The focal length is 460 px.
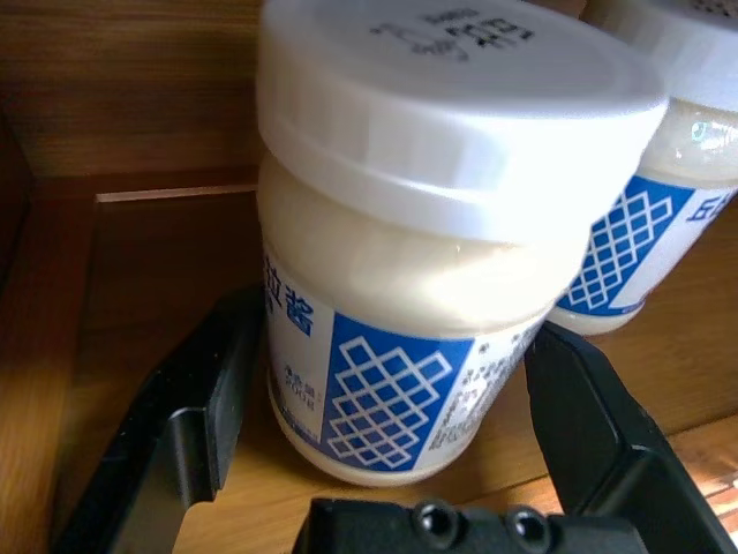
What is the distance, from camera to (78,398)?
4.73 inches

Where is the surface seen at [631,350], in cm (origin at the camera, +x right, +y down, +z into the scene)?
(9.0, 2.5, 15.5)

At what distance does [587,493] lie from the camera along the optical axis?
79mm

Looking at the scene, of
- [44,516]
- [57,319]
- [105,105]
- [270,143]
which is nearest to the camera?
[270,143]

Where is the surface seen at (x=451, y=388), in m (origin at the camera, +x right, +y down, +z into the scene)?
(0.015, 0.019, 0.080)

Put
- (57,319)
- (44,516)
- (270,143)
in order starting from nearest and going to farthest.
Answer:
(270,143), (44,516), (57,319)

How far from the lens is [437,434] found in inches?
3.64

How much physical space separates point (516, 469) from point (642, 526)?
4.9cm

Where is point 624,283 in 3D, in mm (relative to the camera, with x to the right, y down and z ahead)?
(75, 1, 133)

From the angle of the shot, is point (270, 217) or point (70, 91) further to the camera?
point (70, 91)

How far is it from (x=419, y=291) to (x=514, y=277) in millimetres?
14

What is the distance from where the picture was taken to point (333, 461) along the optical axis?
10.1 cm

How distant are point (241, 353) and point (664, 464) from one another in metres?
0.07

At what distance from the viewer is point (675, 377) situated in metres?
0.15

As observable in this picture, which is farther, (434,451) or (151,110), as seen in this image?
(151,110)

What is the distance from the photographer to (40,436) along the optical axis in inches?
4.30

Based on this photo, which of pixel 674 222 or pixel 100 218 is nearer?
pixel 674 222

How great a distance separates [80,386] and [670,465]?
0.448 feet

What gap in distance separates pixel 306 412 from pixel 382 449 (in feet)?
0.06

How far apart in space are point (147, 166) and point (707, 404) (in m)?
0.22

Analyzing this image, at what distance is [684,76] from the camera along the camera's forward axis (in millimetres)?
94

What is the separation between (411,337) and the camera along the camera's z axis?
69 mm

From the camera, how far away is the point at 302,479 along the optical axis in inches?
4.37
